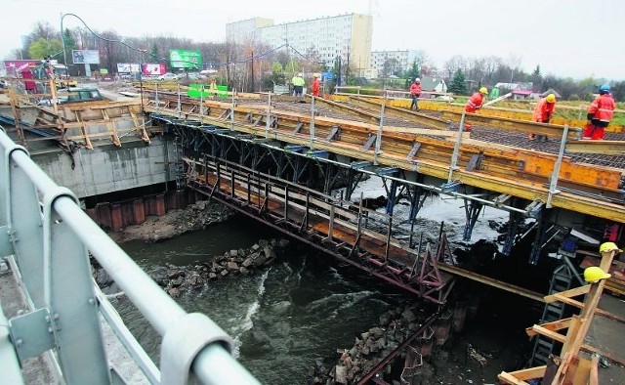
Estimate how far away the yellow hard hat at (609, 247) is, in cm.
649.4
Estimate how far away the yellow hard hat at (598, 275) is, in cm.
560.2
